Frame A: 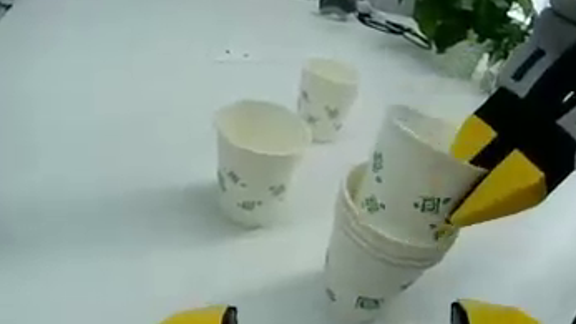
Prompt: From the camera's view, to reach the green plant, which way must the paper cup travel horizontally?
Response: right

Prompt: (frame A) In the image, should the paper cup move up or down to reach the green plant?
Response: up

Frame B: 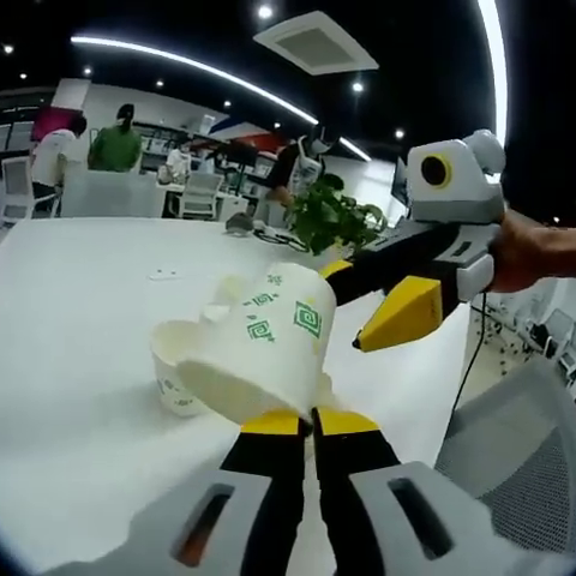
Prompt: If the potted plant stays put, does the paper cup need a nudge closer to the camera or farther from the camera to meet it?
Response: farther

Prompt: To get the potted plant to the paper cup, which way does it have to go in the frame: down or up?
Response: down

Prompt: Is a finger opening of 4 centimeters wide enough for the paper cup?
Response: nope

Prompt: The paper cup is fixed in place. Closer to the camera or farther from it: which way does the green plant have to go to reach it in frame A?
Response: closer

